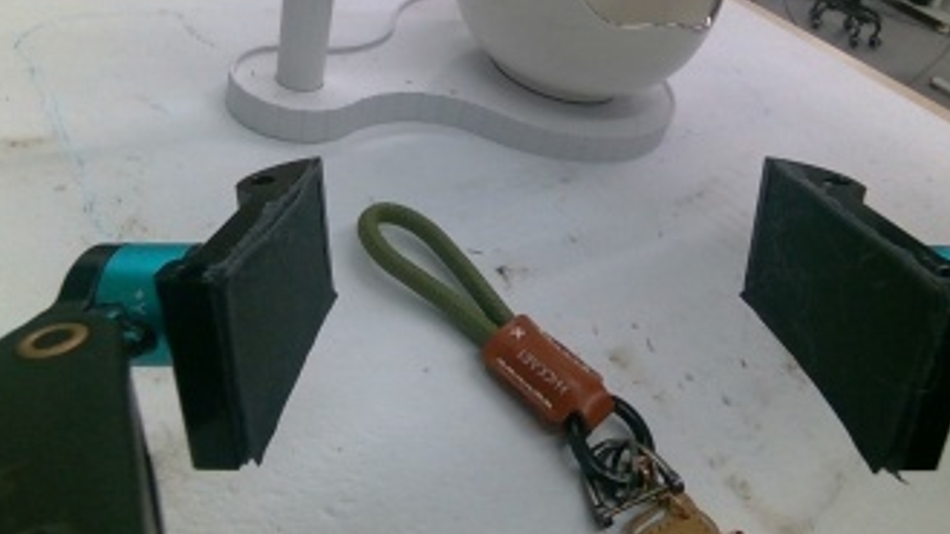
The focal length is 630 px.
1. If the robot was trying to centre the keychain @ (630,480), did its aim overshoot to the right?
no
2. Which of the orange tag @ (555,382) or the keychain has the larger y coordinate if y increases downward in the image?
the keychain
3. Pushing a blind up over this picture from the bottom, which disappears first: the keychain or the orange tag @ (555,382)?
the keychain
